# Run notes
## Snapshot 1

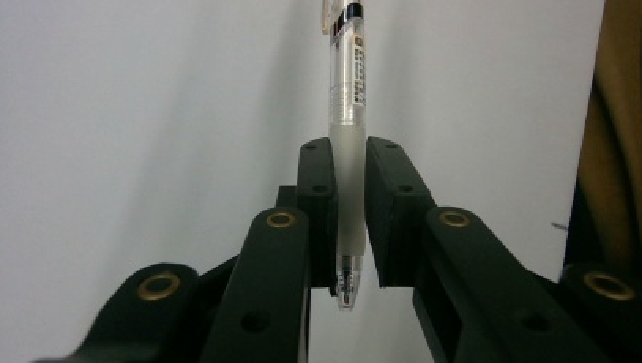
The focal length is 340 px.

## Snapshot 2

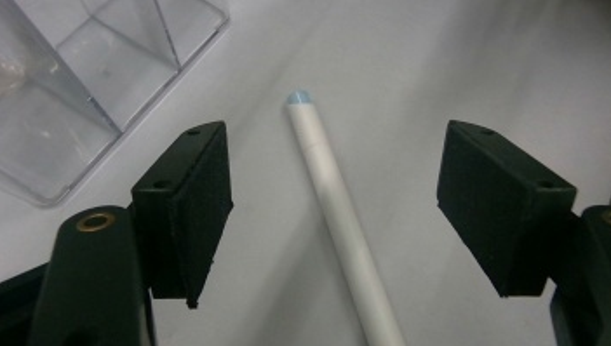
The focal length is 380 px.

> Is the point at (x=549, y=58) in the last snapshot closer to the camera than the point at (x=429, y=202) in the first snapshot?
no
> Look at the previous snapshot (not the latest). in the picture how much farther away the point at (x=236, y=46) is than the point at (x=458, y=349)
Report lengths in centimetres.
13.5cm
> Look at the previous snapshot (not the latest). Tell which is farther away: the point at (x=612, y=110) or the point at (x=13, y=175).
the point at (x=612, y=110)
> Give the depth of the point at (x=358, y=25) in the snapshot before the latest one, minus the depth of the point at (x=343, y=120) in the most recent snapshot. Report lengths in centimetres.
-7.1cm
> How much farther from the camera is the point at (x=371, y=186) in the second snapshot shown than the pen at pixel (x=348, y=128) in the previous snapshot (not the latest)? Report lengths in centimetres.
6.6cm
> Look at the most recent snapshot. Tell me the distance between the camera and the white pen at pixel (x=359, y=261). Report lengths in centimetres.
14.9cm
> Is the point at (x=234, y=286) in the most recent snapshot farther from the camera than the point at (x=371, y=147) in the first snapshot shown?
yes
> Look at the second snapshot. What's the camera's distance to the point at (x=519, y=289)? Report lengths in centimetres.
8.1cm
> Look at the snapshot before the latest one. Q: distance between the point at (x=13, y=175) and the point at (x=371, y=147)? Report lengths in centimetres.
19.2cm
